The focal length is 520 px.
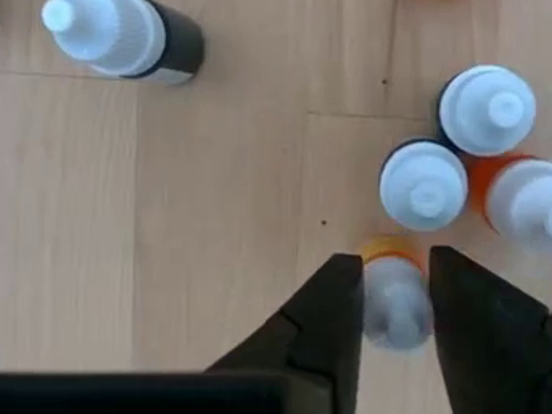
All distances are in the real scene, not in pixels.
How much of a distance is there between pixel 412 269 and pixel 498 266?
0.135ft

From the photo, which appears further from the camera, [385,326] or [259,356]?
[385,326]

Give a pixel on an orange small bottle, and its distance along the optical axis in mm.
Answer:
(391, 289), 97 mm

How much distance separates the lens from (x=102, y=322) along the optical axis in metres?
0.159

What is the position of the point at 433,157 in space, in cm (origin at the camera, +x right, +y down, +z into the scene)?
(2.9, -0.9, 9.3)

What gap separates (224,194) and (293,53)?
4.2 cm

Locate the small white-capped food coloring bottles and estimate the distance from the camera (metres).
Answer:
(486,111), 0.085 metres

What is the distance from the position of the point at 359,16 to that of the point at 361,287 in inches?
2.90

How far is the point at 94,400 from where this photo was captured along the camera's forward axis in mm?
38

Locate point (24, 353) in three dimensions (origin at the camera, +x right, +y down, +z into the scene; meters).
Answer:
(-0.072, 0.042, 0.166)

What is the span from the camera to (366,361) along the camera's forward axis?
143 millimetres

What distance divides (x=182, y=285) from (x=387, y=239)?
58 millimetres

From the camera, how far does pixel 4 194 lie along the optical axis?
6.29 inches

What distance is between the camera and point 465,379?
8.1 centimetres

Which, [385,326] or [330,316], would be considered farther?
[385,326]

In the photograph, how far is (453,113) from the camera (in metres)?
0.092

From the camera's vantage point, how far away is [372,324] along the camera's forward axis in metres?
0.098

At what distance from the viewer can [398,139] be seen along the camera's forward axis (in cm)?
13.1
